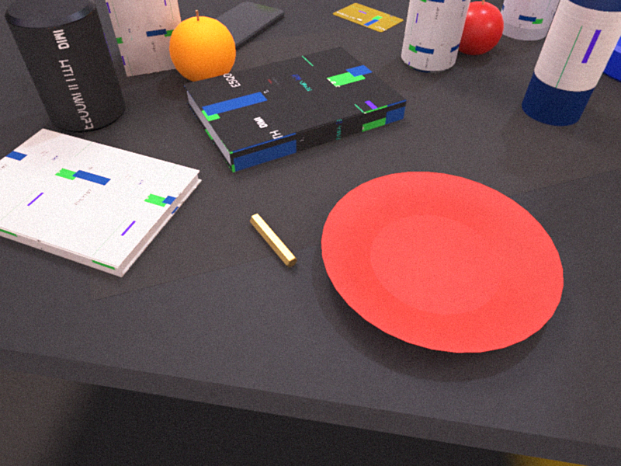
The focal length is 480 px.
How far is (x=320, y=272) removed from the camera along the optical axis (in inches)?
14.10

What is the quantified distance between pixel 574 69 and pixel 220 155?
343 millimetres

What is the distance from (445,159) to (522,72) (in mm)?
208

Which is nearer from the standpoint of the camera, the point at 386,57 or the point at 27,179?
the point at 27,179

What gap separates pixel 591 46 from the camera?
1.421 ft

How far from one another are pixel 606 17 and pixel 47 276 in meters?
0.50

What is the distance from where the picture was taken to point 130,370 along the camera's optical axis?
30.3 cm

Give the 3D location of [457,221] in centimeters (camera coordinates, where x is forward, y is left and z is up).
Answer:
(39.1, -12.0, 0.9)

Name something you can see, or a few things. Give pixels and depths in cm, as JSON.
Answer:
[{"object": "can", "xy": [68, 61], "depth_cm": 42.1}, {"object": "card", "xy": [368, 17], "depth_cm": 67.0}, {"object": "book", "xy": [291, 106], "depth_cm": 47.3}]

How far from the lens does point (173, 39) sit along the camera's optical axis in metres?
0.50

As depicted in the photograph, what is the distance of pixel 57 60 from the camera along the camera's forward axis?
417 millimetres

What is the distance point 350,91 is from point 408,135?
76mm

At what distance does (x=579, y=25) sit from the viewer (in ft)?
1.40

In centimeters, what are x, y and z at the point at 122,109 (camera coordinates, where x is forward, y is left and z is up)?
(48.9, 19.2, 12.6)

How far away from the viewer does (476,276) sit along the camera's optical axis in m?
0.35

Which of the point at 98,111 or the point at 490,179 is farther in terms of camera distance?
the point at 98,111

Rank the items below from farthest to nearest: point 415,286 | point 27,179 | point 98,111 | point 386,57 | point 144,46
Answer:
point 386,57, point 144,46, point 98,111, point 27,179, point 415,286

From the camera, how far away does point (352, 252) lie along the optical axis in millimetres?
359
